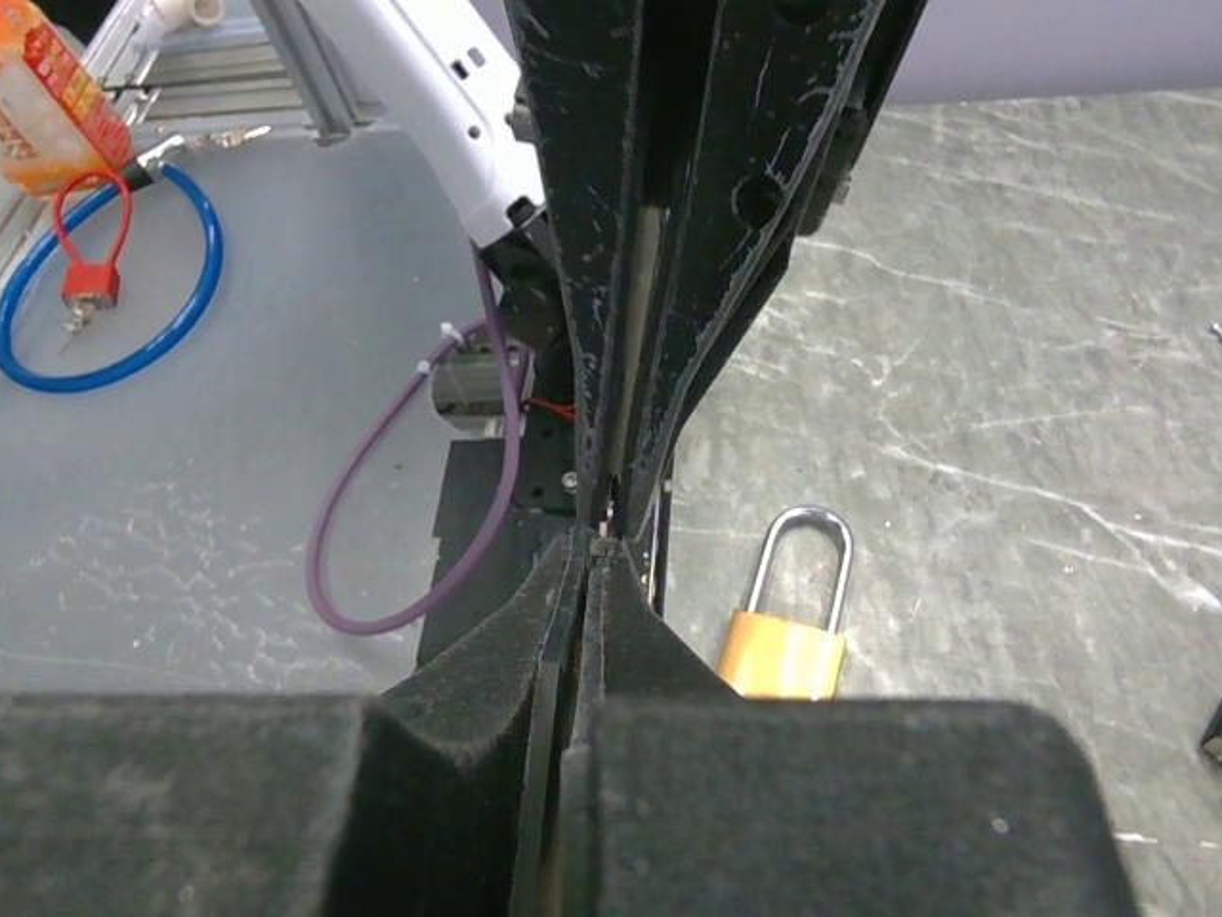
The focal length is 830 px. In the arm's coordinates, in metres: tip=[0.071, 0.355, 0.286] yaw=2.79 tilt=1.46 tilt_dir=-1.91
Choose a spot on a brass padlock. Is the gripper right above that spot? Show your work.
Brass padlock: at (783, 654)
Spot straight below the gripper: (692, 830)
Error right in the image ~ 0.048 m
Error up in the image ~ 0.074 m
Image right, in the arm's axes = (cos(yaw), sin(yaw)) = (cos(2.79), sin(2.79)) = (-0.939, 0.344)
Image up, in the arm's axes = (-sin(yaw), cos(yaw)) = (-0.344, -0.939)
Move = error right * image right + error up * image up = 0.048 * (-0.939, 0.344) + 0.074 * (-0.344, -0.939) = (-0.071, -0.053) m
New position = tip + move = (0.071, 0.355) + (-0.071, -0.053) = (0.000, 0.302) m
Length of the move = sqrt((-0.071)**2 + (-0.053)**2) = 0.089 m
Lined up (within 0.02 m)? 0.089 >= 0.02, so no
